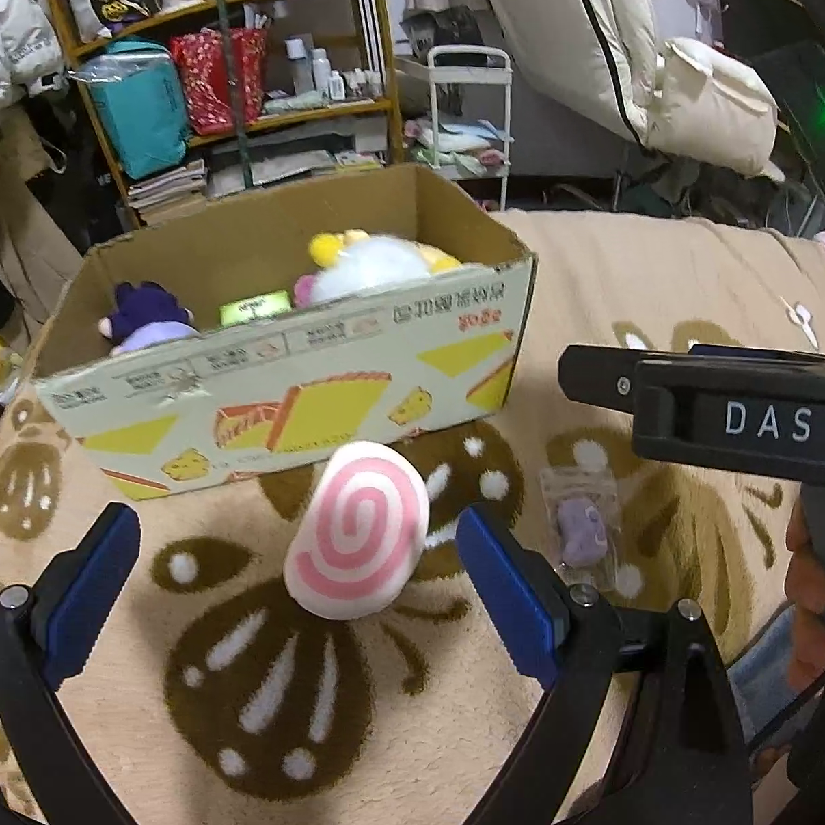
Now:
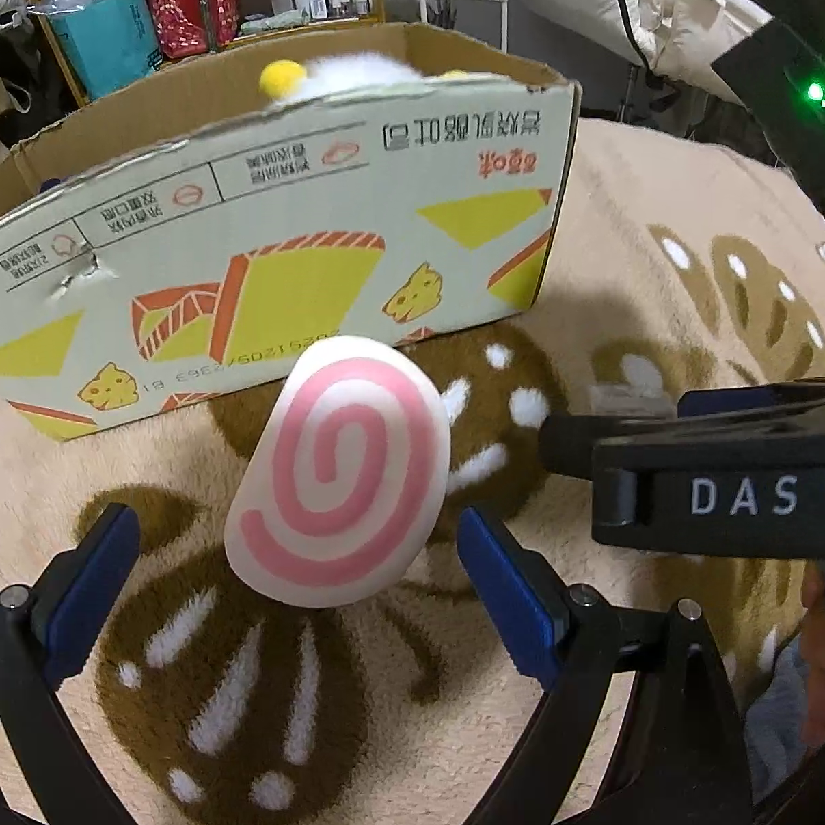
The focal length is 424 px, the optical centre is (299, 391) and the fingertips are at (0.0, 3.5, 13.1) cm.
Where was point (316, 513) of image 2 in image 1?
[344, 555]
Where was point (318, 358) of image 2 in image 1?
[345, 457]
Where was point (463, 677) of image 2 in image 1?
[441, 676]
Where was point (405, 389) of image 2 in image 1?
[401, 479]
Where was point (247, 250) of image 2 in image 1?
[300, 383]
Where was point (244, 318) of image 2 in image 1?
[292, 424]
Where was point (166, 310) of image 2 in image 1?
[240, 417]
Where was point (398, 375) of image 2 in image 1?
[396, 469]
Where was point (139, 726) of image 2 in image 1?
[197, 717]
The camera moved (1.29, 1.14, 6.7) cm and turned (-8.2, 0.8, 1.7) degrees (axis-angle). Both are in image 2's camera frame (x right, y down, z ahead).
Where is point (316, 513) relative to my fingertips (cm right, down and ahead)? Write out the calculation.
Match in image 1: (344, 555)
Lens distortion: too large to triangulate
Depth by eye ≈ 10.3 cm
Right of the camera = (x − centre x) × depth / focal length = (316 − 299) × 10.3 / 424 = 0.4 cm
Down from the camera = (y − centre y) × depth / focal length = (513 − 391) × 10.3 / 424 = 3.0 cm
Offset = (right, down, depth) − fingertips = (0.4, 3.0, 10.3) − (0.0, 3.5, 13.1) = (0.4, -0.5, -2.8) cm
Would closing now pinch that exact spot? maybe
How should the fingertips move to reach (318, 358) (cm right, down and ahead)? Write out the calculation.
Match in image 1: (345, 457)
Lens distortion: small
Corrected for the turn = (345, 457) rotated by (8.2, -0.8, -1.7) degrees = (340, 394)
Disparity in y = 394 − 358 = 36 px
Pixels from centre = 394 − 391 = 3 px
Depth = (focal length × move down − pixels from centre × move ahead) / disparity = (424 × 1.14 − 3 × 6.7) / 36 = (483.36 − 20.1) / 36 = 463.26 / 36 = 12.9 cm
Right of the camera = (x − centre x) × depth / focal length = (318 − 299) × 12.9 / 424 = 0.6 cm
Down from the camera = (y − centre y) × depth / focal length = (358 − 391) × 12.9 / 424 = -1.0 cm
Offset = (right, down, depth) − fingertips = (0.6, -1.0, 12.9) − (0.0, 3.5, 13.1) = (0.6, -4.5, -0.2) cm
Would closing now pinch that exact spot? no
